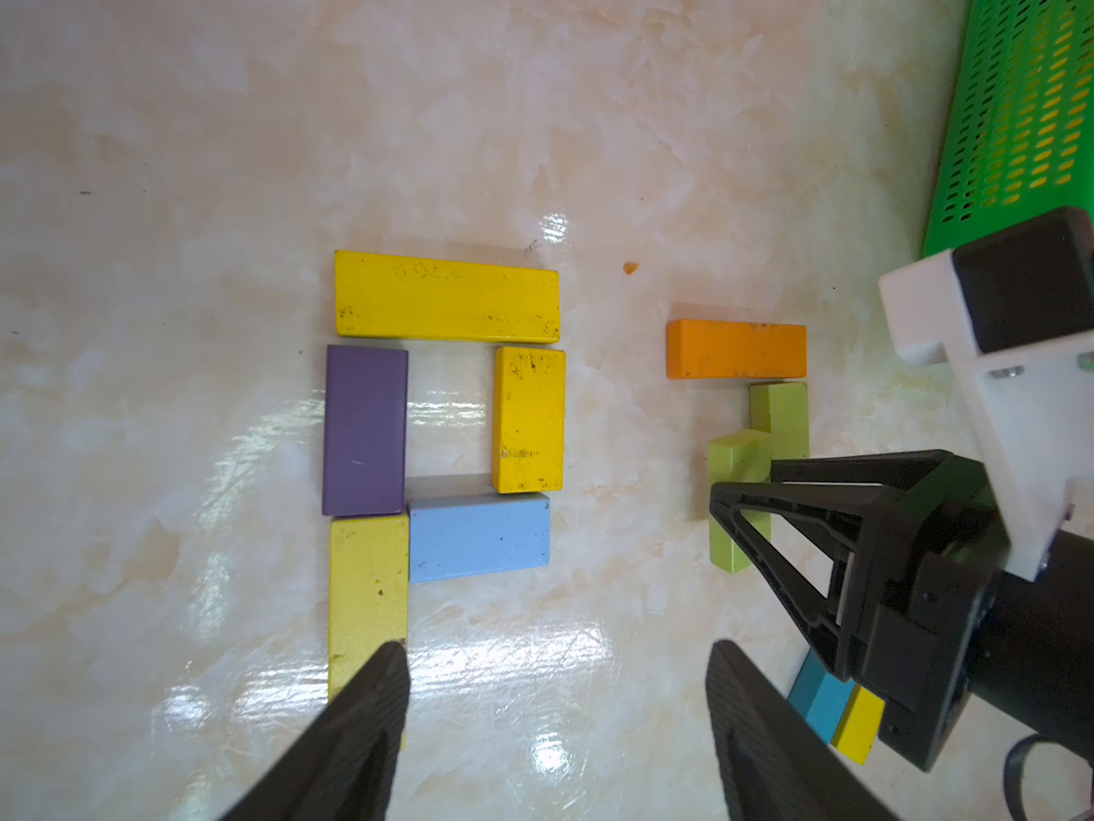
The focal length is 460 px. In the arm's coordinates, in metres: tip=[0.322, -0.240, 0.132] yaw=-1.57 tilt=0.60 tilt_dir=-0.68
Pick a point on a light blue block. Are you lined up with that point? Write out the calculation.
Light blue block: pixel (479, 535)
Where the gripper would land, going straight down: (465, 531)
Gap right in the picture ≈ 0.006 m
Gap up in the picture ≈ -0.003 m
Picture right, in the arm's axes = (cos(yaw), sin(yaw)) = (cos(-1.57), sin(-1.57)) = (0.001, -1.000)
Picture up, in the arm's axes = (-sin(yaw), cos(yaw)) = (1.000, 0.001)
Move = gap right × picture right + gap up × picture up = 0.006 × (0.001, -1.000) + (-0.003) × (1.000, 0.001) = (-0.003, -0.006) m
Target = tip + move = (0.322, -0.240) + (-0.003, -0.006) = (0.319, -0.246) m
Length of the move = √((-0.003)² + (-0.006)²) = 0.007 m
Lined up (within 0.02 m)? 0.007 < 0.02, so yes
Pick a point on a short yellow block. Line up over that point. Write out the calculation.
Short yellow block: pixel (527, 419)
Where the gripper would land, going straight down: (465, 531)
Gap right in the picture ≈ 0.027 m
Gap up in the picture ≈ 0.043 m
Picture right, in the arm's axes = (cos(yaw), sin(yaw)) = (cos(-1.57), sin(-1.57)) = (0.001, -1.000)
Picture up, in the arm's axes = (-sin(yaw), cos(yaw)) = (1.000, 0.001)
Move = gap right × picture right + gap up × picture up = 0.027 × (0.001, -1.000) + 0.043 × (1.000, 0.001) = (0.043, -0.027) m
Target = tip + move = (0.322, -0.240) + (0.043, -0.027) = (0.365, -0.267) m
Length of the move = √(0.043² + (-0.027)²) = 0.051 m
Lined up already (within 0.02 m)? 0.051 ≥ 0.02, so no
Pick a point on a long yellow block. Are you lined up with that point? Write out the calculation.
Long yellow block: pixel (445, 295)
Where the gripper would land, going straight down: (465, 531)
Gap right in the picture ≈ -0.007 m
Gap up in the picture ≈ 0.090 m
Picture right, in the arm's axes = (cos(yaw), sin(yaw)) = (cos(-1.57), sin(-1.57)) = (0.001, -1.000)
Picture up, in the arm's axes = (-sin(yaw), cos(yaw)) = (1.000, 0.001)
Move = gap right × picture right + gap up × picture up = -0.007 × (0.001, -1.000) + 0.090 × (1.000, 0.001) = (0.090, 0.007) m
Target = tip + move = (0.322, -0.240) + (0.090, 0.007) = (0.412, -0.233) m
Length of the move = √(0.090² + 0.007²) = 0.090 m
Lined up (within 0.02 m)? 0.090 ≥ 0.02, so no
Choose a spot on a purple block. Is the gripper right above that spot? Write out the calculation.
Purple block: pixel (366, 429)
Where the gripper would land, going straight down: (465, 531)
Gap right in the picture ≈ -0.037 m
Gap up in the picture ≈ 0.040 m
Picture right, in the arm's axes = (cos(yaw), sin(yaw)) = (cos(-1.57), sin(-1.57)) = (0.001, -1.000)
Picture up, in the arm's axes = (-sin(yaw), cos(yaw)) = (1.000, 0.001)
Move = gap right × picture right + gap up × picture up = -0.037 × (0.001, -1.000) + 0.040 × (1.000, 0.001) = (0.040, 0.037) m
Target = tip + move = (0.322, -0.240) + (0.040, 0.037) = (0.362, -0.203) m
Length of the move = √(0.040² + 0.037²) = 0.054 m
Lined up (within 0.02 m)? 0.054 ≥ 0.02, so no
